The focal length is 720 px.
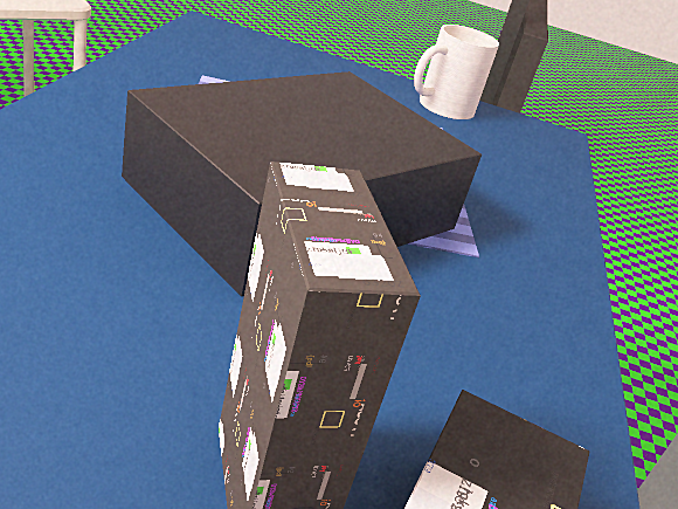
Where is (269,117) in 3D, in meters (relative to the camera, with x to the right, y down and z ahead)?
(-0.055, -0.108, 0.573)

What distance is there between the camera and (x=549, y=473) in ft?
1.14

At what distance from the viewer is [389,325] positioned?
261 mm

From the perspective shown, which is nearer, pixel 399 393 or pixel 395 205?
pixel 399 393

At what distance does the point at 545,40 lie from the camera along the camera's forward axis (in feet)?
6.57

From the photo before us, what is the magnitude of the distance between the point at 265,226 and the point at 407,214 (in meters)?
0.29

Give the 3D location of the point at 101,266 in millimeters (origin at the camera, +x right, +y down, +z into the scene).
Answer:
(-163, 8, 498)

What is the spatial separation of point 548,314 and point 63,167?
1.340 ft

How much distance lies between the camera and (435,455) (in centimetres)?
34.0

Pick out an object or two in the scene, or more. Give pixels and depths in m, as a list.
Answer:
- mug (455, 71): 0.854 m
- box (310, 357): 0.261 m

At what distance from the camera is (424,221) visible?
61.0 centimetres

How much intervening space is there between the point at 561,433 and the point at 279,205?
0.28 meters

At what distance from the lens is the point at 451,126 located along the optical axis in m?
0.86

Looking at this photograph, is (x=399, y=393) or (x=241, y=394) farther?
(x=399, y=393)

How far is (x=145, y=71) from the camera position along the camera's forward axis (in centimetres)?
78.7

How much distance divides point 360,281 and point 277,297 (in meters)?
0.04

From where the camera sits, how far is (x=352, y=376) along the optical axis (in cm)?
27.2
